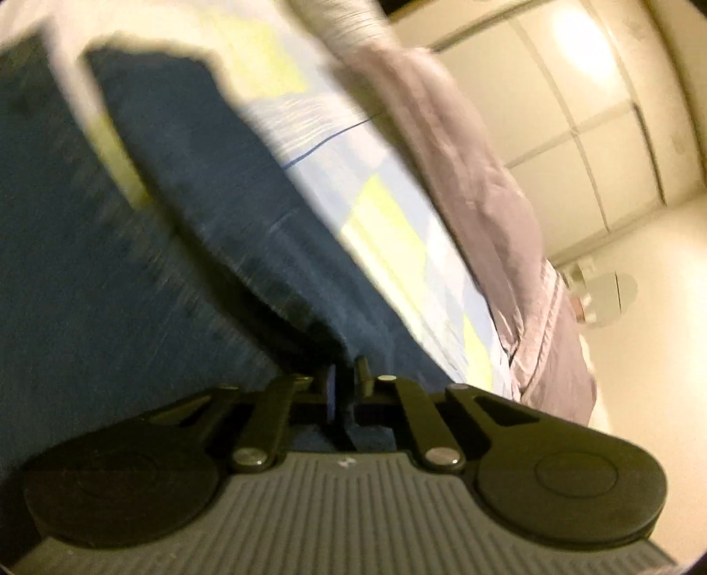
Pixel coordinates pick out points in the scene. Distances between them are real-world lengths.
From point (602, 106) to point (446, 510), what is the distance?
268.5cm

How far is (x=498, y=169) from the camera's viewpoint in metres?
0.679

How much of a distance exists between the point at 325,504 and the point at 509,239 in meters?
0.733

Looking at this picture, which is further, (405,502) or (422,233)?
(422,233)

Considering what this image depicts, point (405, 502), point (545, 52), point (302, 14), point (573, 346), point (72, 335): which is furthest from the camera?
point (545, 52)

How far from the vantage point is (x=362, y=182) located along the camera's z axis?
0.386m

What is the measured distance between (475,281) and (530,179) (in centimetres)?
178.7

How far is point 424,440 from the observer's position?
0.067m

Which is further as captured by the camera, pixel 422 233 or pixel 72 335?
pixel 422 233

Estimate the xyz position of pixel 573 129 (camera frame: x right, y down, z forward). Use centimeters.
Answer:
(155.5, -112.0, 172.5)

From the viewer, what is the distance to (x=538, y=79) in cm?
159.9

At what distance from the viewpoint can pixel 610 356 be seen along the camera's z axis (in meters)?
1.431

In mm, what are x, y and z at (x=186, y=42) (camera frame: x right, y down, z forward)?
(-133, -202, 189)

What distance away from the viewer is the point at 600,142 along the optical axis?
5.628 ft

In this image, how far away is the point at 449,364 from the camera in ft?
1.306

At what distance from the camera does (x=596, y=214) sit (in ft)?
6.665

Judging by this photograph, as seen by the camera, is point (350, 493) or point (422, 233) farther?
point (422, 233)

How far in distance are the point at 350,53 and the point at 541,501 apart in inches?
26.32

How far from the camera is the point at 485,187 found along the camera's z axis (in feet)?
2.068

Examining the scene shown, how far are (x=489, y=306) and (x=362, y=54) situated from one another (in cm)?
60.9

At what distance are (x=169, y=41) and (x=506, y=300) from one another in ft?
2.542

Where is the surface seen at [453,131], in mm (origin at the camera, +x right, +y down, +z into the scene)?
(195, -300, 557)

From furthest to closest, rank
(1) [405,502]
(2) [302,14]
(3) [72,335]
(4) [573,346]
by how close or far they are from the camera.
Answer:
(4) [573,346]
(2) [302,14]
(3) [72,335]
(1) [405,502]
